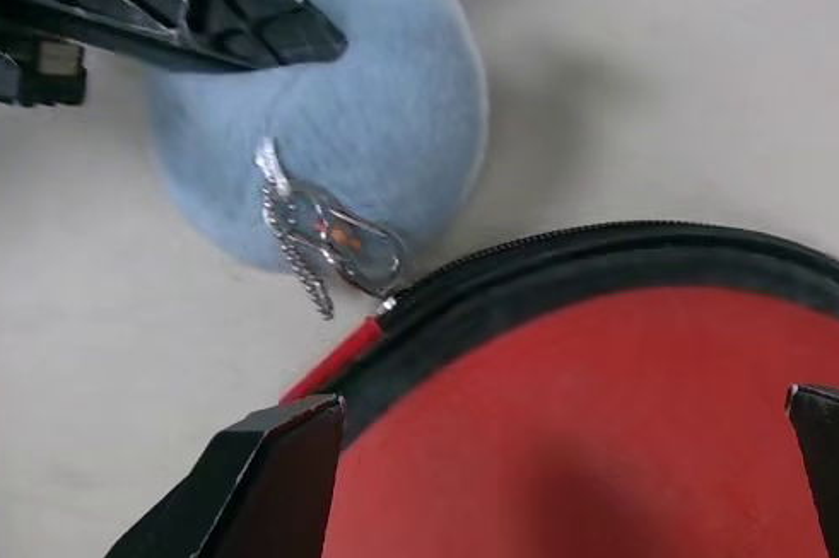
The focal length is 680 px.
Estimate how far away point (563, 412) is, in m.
0.157
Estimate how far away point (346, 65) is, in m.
0.143
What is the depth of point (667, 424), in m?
0.157
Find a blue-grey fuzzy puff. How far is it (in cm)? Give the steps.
Pixel: (381, 127)
Endpoints: (153, 116), (484, 78)
Apparent size = √((484 - 153)² + (116 - 78)²) = 333 px
Physical size ≈ 7.8 cm
Distance from the camera = focal length · physical size / apparent size = 680 · 7.8 / 333 = 15.9 cm
